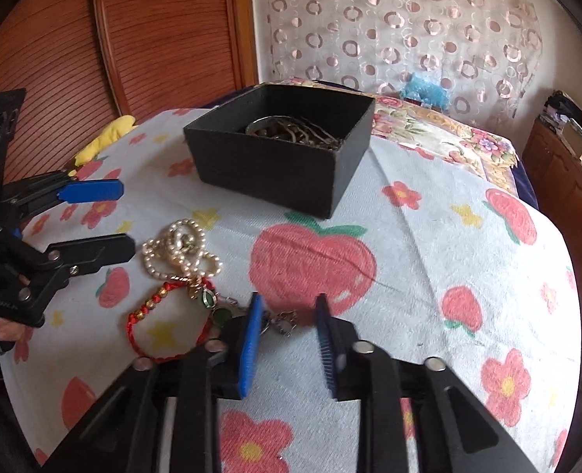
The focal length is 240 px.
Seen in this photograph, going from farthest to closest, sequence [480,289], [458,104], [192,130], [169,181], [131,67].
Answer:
[458,104] → [131,67] → [169,181] → [192,130] → [480,289]

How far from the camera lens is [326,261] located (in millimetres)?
149

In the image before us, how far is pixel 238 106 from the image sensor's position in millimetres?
212

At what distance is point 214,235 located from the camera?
16.6 centimetres

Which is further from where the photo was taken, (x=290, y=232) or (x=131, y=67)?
(x=131, y=67)

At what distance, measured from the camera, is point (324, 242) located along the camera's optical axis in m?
0.158

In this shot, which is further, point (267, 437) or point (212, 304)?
point (212, 304)

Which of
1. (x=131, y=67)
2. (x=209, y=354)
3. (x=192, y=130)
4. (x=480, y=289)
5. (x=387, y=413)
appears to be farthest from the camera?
(x=131, y=67)

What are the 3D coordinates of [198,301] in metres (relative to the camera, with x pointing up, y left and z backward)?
(-0.038, 0.055, -0.133)

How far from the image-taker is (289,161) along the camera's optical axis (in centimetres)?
14.6

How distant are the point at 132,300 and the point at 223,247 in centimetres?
7.6

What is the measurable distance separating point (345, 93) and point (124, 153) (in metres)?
0.311

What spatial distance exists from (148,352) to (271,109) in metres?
0.258

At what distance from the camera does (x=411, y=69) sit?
135.5cm

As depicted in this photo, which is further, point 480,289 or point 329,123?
point 329,123

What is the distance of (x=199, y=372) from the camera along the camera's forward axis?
0.062 metres

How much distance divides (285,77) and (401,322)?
2323 mm

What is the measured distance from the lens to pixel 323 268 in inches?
5.73

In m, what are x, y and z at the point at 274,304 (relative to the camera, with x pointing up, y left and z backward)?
(-0.038, 0.009, -0.132)

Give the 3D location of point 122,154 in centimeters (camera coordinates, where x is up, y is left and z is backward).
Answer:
(12.4, 25.1, -27.9)

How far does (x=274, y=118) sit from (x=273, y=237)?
5.53 inches

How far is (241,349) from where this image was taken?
0.254ft

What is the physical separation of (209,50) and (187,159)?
1.058 metres
